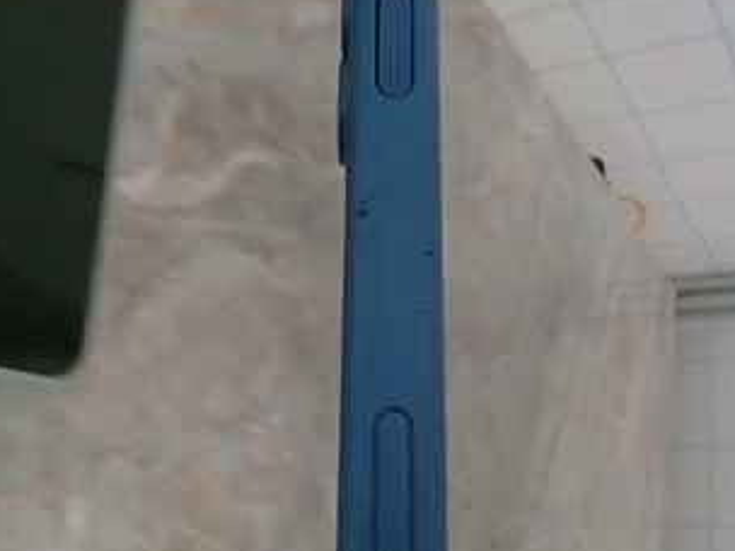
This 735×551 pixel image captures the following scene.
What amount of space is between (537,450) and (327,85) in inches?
11.11

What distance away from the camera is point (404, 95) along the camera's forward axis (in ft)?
0.275

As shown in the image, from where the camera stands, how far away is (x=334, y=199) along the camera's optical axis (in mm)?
410

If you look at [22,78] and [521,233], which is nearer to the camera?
[22,78]

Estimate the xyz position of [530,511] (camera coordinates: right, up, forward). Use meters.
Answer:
(0.098, -0.142, 0.564)

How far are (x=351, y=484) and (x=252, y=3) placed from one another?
328mm

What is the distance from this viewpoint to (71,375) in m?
0.279

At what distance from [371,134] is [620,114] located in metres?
0.660

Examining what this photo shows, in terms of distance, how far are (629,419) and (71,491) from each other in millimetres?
560

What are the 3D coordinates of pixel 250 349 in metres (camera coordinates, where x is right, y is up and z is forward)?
(-0.043, -0.028, 0.352)

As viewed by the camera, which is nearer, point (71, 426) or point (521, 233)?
point (71, 426)

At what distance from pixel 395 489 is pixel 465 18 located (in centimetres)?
50.5

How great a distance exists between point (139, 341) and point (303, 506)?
108 millimetres

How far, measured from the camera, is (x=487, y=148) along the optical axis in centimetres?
55.3

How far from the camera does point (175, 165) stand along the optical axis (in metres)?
0.327

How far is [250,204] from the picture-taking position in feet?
1.181

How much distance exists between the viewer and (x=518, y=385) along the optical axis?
0.566 m

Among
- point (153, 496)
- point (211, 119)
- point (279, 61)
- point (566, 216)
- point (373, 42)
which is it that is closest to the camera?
point (373, 42)

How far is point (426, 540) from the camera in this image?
7.1 centimetres

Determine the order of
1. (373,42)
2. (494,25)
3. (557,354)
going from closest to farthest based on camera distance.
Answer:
(373,42) < (494,25) < (557,354)

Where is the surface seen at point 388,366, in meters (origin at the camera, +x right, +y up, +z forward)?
(0.002, -0.007, 0.076)

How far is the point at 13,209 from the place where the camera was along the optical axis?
0.838 feet

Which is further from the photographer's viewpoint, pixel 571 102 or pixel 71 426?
pixel 571 102
